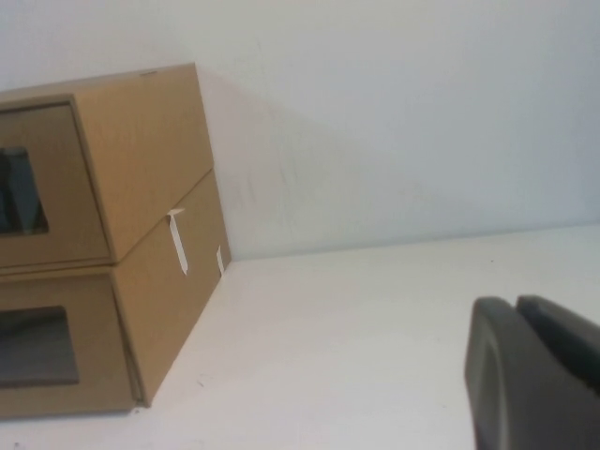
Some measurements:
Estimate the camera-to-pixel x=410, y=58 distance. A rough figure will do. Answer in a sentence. Pixel x=410, y=58 sits 29 inches from the camera.
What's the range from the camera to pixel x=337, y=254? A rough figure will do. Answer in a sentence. From the lens, pixel x=337, y=254 is about 33 inches away.
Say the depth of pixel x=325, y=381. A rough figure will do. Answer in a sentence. Along the camera's viewing axis, pixel x=325, y=381 is 21 inches out.
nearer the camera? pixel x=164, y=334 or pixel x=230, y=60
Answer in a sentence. Of pixel x=164, y=334 and pixel x=230, y=60, the lower depth value goes to pixel x=164, y=334.
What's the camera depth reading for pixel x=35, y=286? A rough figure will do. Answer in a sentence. Seen from the camera, pixel x=35, y=286 lies at a depth of 19 inches.
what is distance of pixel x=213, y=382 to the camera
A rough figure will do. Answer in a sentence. Seen from the camera, pixel x=213, y=382 lies at a depth of 22 inches.
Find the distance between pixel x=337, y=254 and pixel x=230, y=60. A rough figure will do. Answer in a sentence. A straight line from pixel x=337, y=254 to pixel x=230, y=60 would be 12 inches long.
